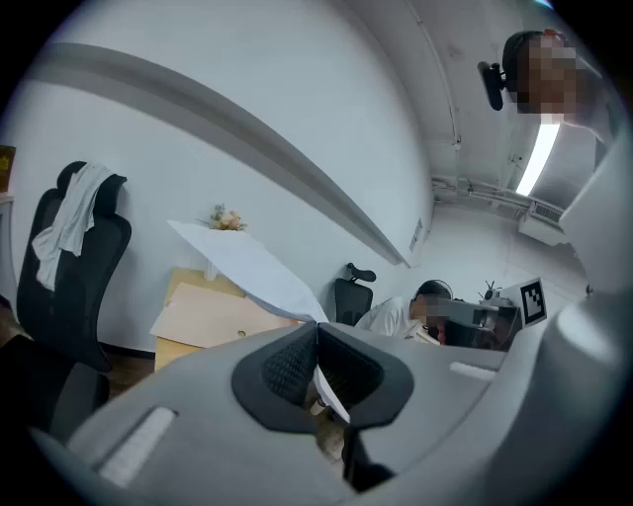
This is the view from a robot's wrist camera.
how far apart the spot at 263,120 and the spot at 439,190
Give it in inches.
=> 146.4 in
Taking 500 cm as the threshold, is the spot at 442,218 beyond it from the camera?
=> no
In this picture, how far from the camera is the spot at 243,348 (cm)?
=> 6.7 cm
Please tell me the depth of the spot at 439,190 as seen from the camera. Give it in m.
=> 2.632 m
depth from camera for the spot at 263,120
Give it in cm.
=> 50.5 cm
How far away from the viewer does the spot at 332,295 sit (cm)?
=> 154.5 cm
